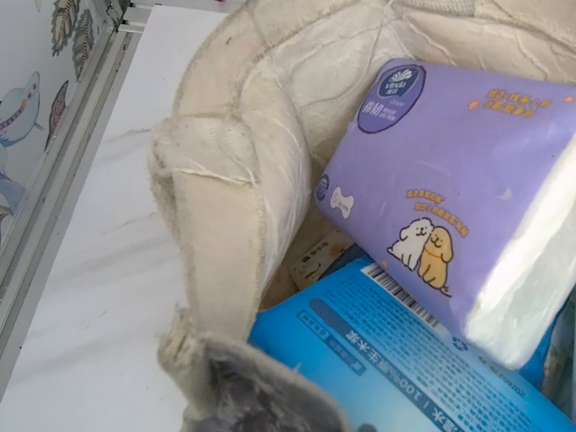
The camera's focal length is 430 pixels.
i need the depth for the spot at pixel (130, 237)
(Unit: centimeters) 43.0 cm, roughly.
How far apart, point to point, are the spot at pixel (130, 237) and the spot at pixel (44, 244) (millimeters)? 86 mm or so.
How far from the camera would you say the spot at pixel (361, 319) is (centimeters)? 18.2 cm from the camera.
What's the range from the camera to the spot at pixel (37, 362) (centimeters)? 38.8 cm from the camera.
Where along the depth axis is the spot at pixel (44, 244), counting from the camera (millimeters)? Close to 450 mm.
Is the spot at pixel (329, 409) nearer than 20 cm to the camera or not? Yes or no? Yes.
